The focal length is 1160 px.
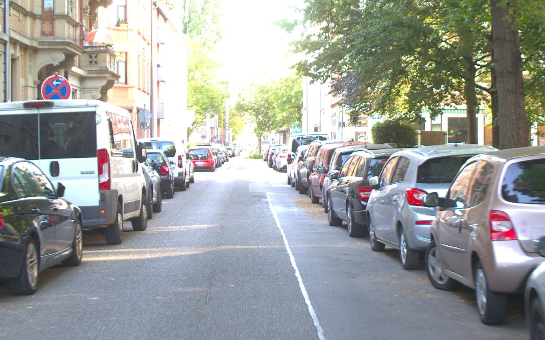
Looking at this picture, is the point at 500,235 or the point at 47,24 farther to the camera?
the point at 47,24

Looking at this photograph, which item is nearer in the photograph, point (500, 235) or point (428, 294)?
point (500, 235)

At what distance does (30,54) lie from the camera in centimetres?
3325

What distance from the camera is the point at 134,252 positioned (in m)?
16.2

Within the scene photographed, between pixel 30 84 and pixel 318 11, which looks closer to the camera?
pixel 30 84

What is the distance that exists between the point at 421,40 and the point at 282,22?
631 cm

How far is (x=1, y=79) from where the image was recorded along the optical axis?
30470 mm

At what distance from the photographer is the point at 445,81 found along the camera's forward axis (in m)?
36.5

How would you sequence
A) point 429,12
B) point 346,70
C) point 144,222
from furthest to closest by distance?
point 429,12 → point 346,70 → point 144,222

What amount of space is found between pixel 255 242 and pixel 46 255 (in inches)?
242

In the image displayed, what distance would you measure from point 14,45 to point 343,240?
50.1 feet

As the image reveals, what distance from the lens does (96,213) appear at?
55.2 ft

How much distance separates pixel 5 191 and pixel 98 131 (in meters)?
5.33

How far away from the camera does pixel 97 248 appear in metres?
16.9

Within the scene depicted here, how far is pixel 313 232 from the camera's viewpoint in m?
19.8

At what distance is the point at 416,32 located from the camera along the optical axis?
3471 centimetres

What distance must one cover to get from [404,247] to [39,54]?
21806 millimetres

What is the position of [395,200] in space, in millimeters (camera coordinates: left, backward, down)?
(-1610, -15180, 392)

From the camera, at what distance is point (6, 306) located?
10993 millimetres

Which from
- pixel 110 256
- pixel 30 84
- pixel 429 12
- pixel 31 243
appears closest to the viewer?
pixel 31 243

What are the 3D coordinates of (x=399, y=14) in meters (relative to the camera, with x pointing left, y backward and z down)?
(-4.17, -37.99, -5.06)

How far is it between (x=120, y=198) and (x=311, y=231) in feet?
14.6

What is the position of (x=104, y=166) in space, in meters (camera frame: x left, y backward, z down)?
(2.44, -16.84, -0.05)
